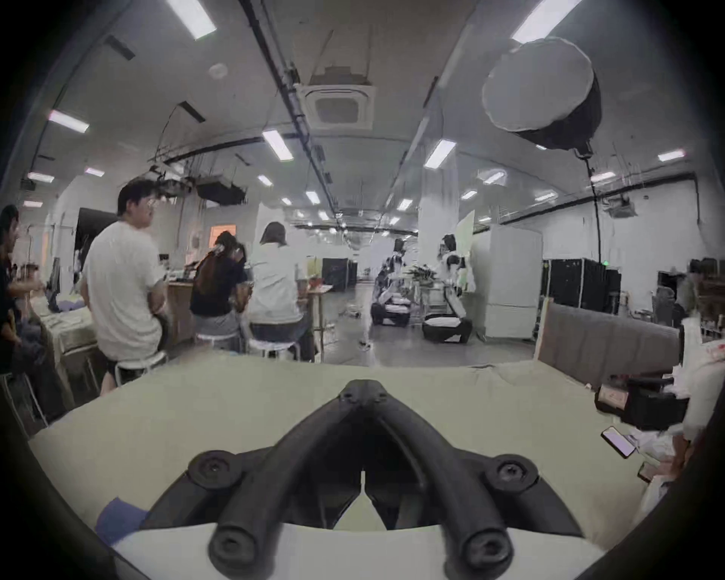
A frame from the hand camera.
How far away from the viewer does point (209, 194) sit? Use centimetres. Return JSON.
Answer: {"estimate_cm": 505.6}
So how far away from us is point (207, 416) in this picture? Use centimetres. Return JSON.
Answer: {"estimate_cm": 46.2}
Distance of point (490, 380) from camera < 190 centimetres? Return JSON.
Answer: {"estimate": true}
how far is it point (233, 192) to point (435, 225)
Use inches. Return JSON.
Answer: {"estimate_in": 240.9}
